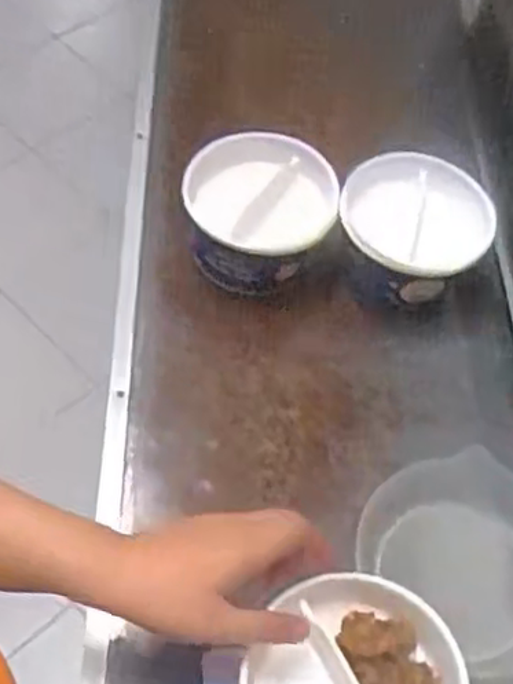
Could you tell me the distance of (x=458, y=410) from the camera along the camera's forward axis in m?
0.704

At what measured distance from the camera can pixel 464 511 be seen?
62.7cm

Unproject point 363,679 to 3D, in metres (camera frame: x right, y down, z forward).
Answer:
(0.062, 0.195, 0.483)

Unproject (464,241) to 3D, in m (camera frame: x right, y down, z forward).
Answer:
(0.171, -0.082, 0.713)

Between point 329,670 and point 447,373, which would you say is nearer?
point 329,670

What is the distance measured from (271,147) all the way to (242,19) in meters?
0.898

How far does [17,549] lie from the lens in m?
0.452

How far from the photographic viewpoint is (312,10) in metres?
1.428

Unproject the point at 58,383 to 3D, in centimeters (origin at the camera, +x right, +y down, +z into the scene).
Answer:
(-45.1, 9.5, 191.9)

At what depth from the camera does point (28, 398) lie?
193.9 cm

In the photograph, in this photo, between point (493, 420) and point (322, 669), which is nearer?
point (322, 669)

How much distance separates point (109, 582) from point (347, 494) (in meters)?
0.250

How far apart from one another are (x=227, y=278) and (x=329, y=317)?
0.096 m

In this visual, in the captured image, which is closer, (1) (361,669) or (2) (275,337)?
(1) (361,669)

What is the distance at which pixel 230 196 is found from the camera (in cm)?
72.0

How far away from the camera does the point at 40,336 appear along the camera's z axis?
1.906m

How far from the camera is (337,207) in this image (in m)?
0.699

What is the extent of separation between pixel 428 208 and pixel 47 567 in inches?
17.68

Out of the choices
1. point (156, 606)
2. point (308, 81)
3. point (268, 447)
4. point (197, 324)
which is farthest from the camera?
point (308, 81)

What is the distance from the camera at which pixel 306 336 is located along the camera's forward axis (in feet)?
2.380

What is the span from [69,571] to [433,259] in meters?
0.403

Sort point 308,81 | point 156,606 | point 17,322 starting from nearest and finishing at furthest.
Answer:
point 156,606, point 308,81, point 17,322
